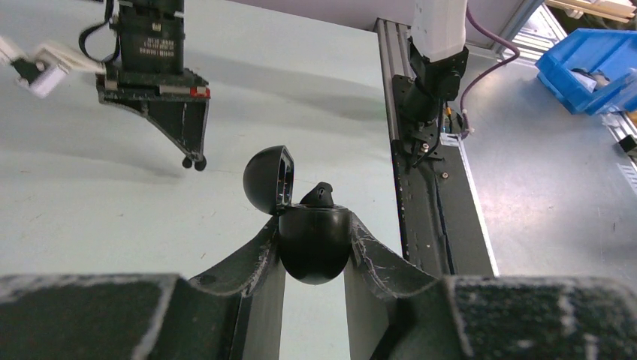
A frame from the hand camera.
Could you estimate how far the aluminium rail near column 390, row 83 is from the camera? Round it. approx. 62cm
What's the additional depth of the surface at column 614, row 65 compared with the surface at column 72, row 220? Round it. approx. 41cm
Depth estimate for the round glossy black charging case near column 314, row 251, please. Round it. approx. 10cm
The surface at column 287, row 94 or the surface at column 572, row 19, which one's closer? the surface at column 287, row 94
